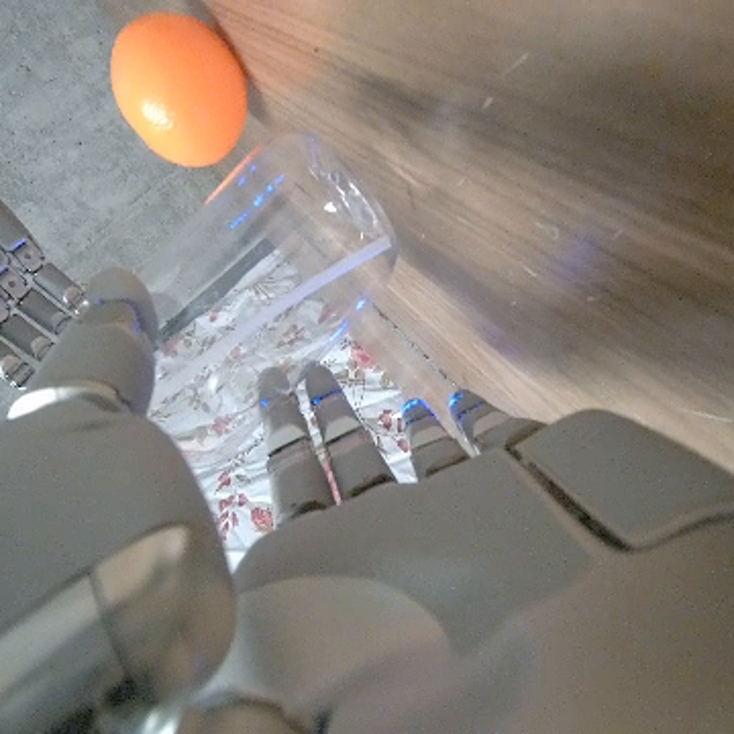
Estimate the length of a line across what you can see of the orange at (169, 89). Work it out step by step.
Real size ≈ 7.2 cm
Edge pixels: (113, 89), (245, 89)
Apparent size = 245 - 113 = 132 px
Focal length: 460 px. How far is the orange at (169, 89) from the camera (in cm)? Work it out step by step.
Depth = focal length × real size / apparent size = 460 × 7.2 / 132 = 25.1 cm
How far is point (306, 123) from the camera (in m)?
0.243
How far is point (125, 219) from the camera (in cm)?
85.6
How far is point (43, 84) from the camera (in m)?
0.690
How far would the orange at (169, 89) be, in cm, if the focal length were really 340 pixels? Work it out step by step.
Depth = focal length × real size / apparent size = 340 × 7.2 / 132 = 18.5 cm
